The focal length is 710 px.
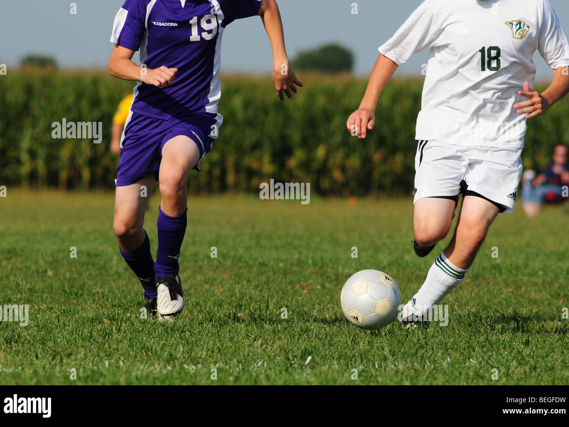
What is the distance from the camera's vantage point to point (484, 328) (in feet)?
17.0

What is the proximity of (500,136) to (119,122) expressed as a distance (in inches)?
399

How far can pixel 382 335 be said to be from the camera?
4816 millimetres

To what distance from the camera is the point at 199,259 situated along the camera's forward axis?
341 inches

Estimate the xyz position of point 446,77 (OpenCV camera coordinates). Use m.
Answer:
(1.12, -0.95, 4.97)

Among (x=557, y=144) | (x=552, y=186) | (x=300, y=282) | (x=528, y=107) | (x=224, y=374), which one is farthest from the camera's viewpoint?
(x=557, y=144)

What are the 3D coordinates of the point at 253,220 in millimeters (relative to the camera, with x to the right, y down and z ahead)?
(-608, 146, 13860)

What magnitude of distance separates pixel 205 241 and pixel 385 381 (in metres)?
6.75

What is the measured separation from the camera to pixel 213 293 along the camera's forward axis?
6555 mm

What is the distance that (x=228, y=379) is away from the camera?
12.3ft

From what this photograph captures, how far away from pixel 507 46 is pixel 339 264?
4095 mm

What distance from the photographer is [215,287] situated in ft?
22.8

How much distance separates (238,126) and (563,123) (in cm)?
939

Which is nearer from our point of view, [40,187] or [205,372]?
[205,372]

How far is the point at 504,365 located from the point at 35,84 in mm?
18861

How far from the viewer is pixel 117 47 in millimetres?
5102

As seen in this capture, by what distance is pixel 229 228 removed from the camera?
12.2 m

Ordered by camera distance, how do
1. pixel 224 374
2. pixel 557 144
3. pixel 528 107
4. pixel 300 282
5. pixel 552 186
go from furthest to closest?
pixel 557 144 → pixel 552 186 → pixel 300 282 → pixel 528 107 → pixel 224 374

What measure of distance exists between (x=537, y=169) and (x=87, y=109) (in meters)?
12.9

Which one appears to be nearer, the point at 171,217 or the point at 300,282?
the point at 171,217

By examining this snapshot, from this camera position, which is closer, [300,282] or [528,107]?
[528,107]

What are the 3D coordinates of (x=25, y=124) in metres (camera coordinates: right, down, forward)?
(-7.22, -2.48, 19.92)
